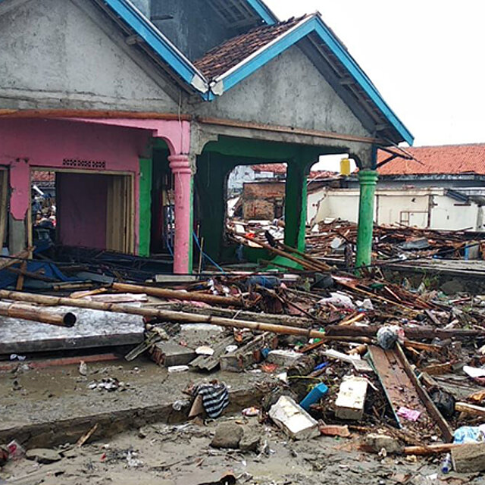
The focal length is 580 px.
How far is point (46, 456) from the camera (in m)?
4.602
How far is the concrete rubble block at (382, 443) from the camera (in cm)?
496.5
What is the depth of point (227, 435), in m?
4.949
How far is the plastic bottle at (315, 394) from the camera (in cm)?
581.2
